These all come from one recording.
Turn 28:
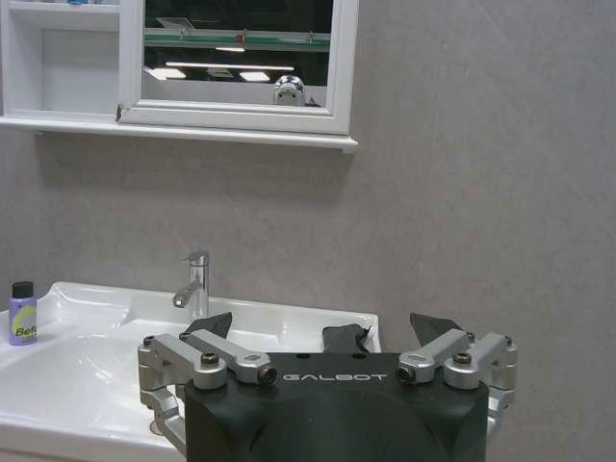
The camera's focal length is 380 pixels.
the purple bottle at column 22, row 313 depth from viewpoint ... 72 centimeters
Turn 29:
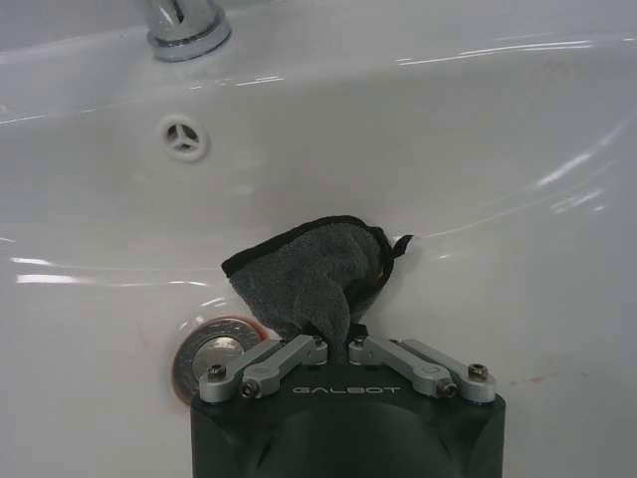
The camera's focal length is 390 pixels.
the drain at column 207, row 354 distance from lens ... 24 centimeters
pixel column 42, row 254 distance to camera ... 26 centimeters
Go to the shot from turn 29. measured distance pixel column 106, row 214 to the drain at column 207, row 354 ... 11 centimeters
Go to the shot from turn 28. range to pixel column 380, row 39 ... 80 centimeters
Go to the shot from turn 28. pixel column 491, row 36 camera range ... 77 centimeters
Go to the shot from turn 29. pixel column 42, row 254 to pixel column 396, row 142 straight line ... 24 centimeters
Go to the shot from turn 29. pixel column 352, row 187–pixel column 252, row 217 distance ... 7 centimeters
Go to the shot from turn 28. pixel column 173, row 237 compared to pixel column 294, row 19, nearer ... pixel column 294, row 19
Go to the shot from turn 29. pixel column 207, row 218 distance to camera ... 25 centimeters
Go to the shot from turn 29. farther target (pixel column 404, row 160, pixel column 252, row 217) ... pixel column 252, row 217
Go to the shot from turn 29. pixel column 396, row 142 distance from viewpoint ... 20 centimeters
